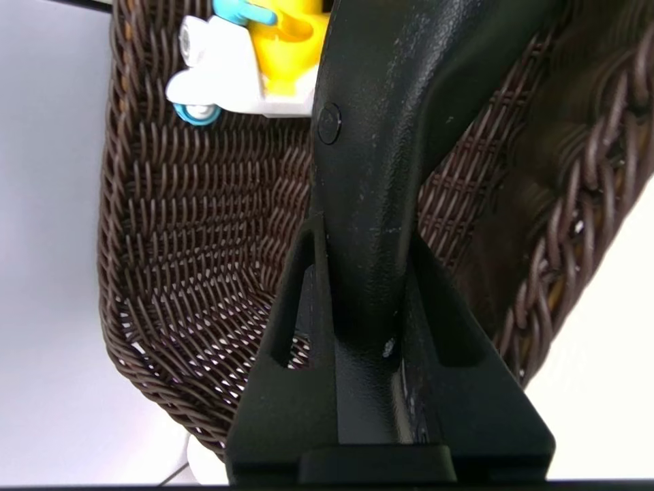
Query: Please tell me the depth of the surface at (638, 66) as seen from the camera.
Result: 0.101 metres
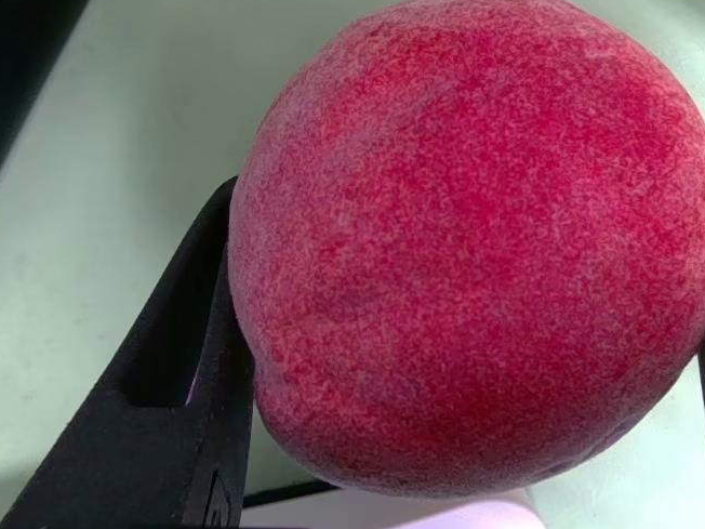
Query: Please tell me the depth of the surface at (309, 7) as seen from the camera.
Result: 0.135 metres
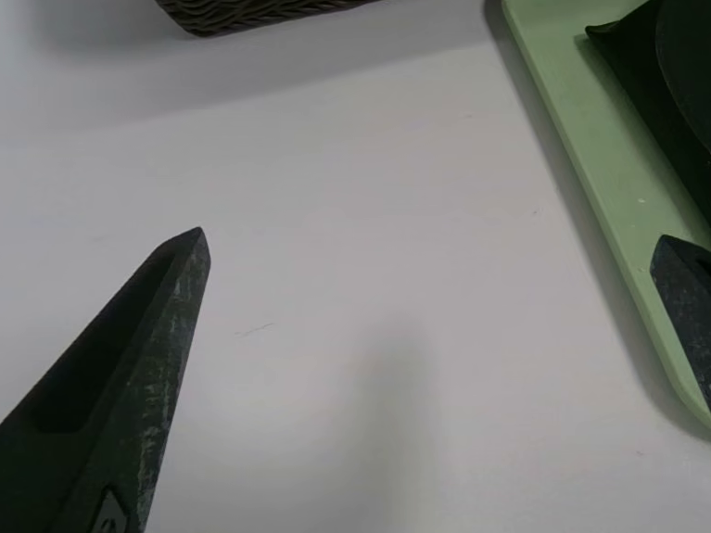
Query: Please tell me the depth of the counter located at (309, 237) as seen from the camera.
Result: 0.264 metres
